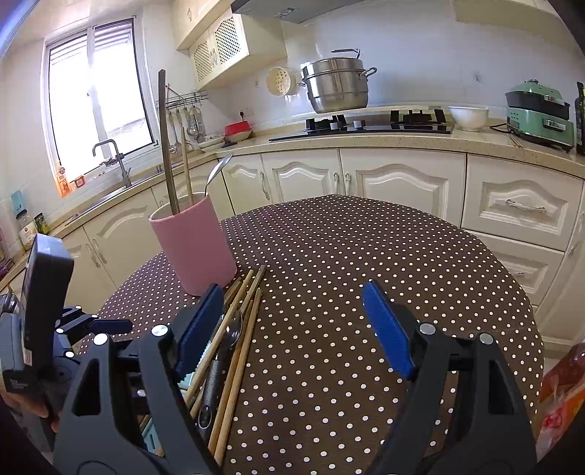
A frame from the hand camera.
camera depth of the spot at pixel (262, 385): 143 millimeters
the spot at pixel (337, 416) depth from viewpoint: 110 millimeters
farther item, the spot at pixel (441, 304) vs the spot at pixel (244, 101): the spot at pixel (244, 101)
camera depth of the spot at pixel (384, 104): 986 millimeters
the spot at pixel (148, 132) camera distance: 1401 millimeters
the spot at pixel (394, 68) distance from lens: 839 millimeters
